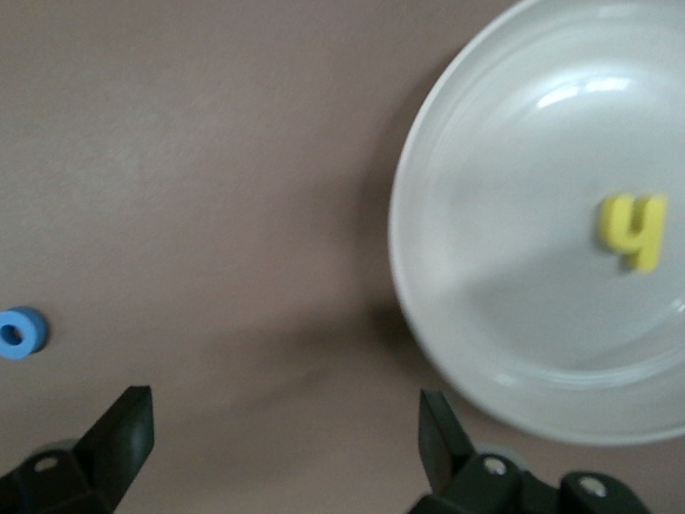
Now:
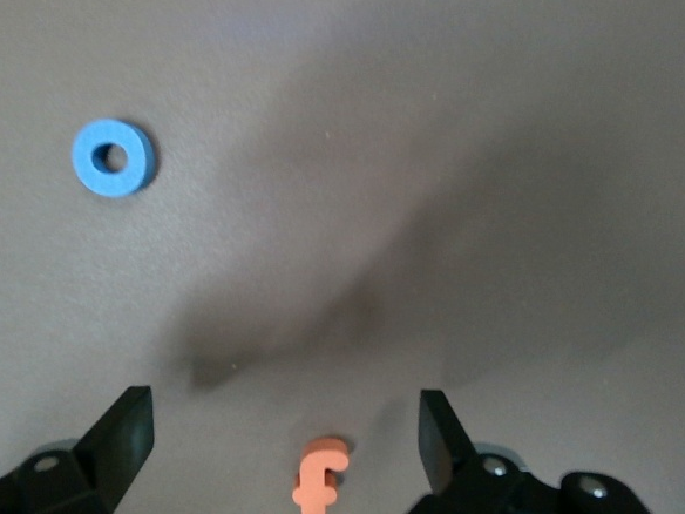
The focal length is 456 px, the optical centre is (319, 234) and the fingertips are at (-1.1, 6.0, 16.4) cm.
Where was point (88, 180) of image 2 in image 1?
out of view
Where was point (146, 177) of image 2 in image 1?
[37, 344]
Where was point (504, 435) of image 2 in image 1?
out of view
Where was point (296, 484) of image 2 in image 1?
out of view
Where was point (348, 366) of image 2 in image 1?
out of view
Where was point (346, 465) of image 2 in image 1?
out of view
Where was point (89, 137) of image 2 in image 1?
out of view
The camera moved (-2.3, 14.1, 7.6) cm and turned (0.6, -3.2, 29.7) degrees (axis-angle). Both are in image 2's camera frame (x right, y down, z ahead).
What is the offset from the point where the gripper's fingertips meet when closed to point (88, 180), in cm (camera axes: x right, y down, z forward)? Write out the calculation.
Match in image 1: out of view, so can't triangulate
Depth by eye ≈ 15.1 cm
Right of the camera = (x − centre x) × depth / focal length = (88 − 319) × 15.1 / 456 = -7.6 cm
Down from the camera = (y − centre y) × depth / focal length = (180 − 234) × 15.1 / 456 = -1.8 cm
From the fingertips = (right, down, depth) − fingertips = (-7.6, -1.8, 15.1) − (-1.1, 6.0, 16.4) = (-6.5, -7.8, -1.3) cm
Would the fingertips close on that exact spot? no
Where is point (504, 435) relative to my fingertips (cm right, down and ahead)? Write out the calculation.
Match in image 1: out of view, so can't triangulate
Depth by eye ≈ 17.3 cm
Right of the camera = (x − centre x) × depth / focal length = (504 − 319) × 17.3 / 456 = 7.0 cm
Down from the camera = (y − centre y) × depth / focal length = (435 − 234) × 17.3 / 456 = 7.6 cm
From the fingertips = (right, down, depth) − fingertips = (7.0, 7.6, 17.3) − (-1.1, 6.0, 16.4) = (8.1, 1.6, 0.9) cm
Would the fingertips close on that exact spot? no
